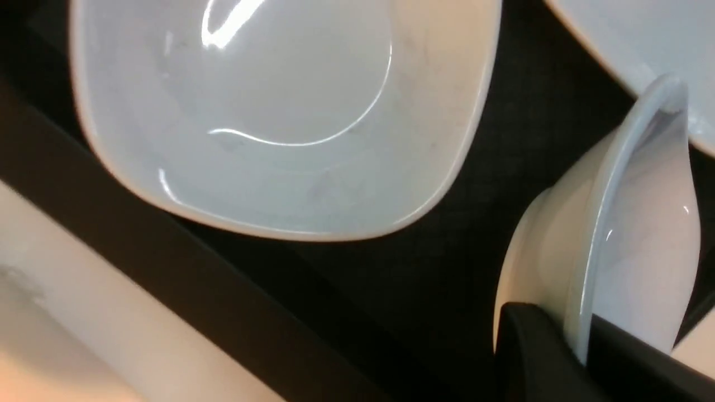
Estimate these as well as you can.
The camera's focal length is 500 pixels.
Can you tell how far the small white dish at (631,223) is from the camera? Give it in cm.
17.7 centimetres
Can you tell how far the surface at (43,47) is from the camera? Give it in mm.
166 millimetres
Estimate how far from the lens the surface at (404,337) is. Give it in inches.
7.9 inches
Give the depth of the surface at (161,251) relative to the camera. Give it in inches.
6.4 inches
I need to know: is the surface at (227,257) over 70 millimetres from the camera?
yep
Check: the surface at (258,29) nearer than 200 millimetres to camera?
yep
